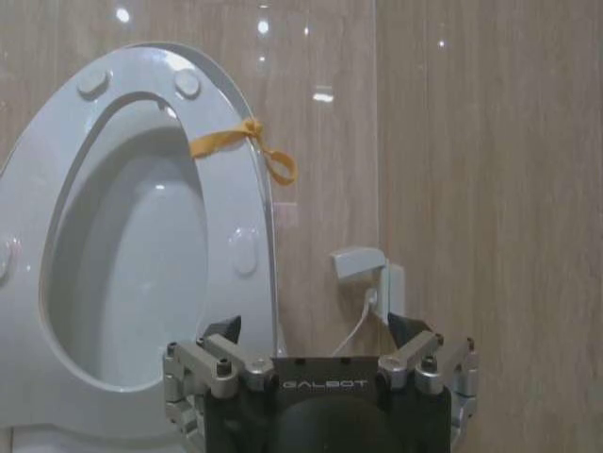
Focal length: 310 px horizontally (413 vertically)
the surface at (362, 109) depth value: 82.7 centimeters
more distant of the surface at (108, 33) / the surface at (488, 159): the surface at (108, 33)
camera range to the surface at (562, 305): 33.6 centimeters
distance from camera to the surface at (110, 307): 45.5 centimeters
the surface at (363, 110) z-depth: 82.7 centimeters
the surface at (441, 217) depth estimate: 57.2 centimeters
